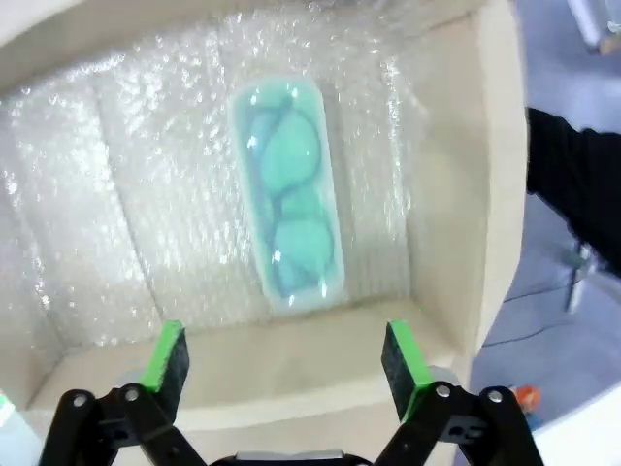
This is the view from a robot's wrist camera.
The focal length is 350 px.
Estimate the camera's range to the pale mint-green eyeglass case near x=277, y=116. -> 8.2 inches.
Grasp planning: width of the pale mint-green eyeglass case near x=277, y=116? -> 2.3 inches.
